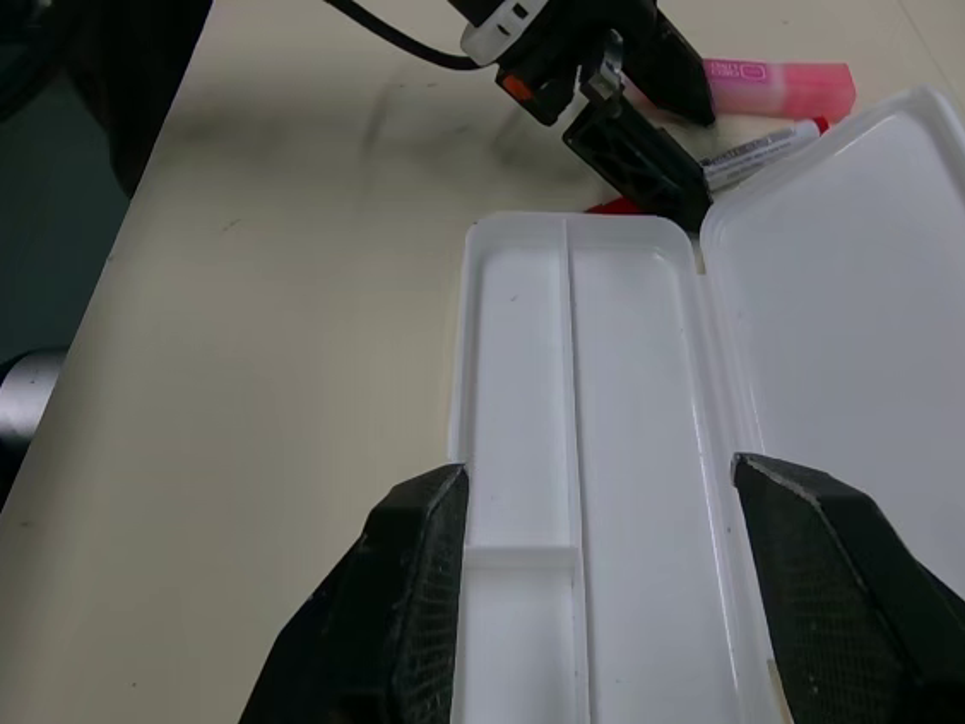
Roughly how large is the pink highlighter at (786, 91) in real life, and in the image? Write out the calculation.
True span: about 7.0 cm
Endpoints: (713, 89), (855, 93)
Apparent span = sqrt((855 - 713)^2 + (93 - 89)^2) = 142 px
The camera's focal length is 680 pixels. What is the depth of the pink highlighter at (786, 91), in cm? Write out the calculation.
Depth = focal length * true span / apparent span = 680 * 7.0 / 142 = 33.5 cm
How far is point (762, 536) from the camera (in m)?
0.095
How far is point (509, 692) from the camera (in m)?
0.185
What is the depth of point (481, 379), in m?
0.237
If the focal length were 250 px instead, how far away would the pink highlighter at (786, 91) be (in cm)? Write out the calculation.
Depth = focal length * true span / apparent span = 250 * 7.0 / 142 = 12.3 cm
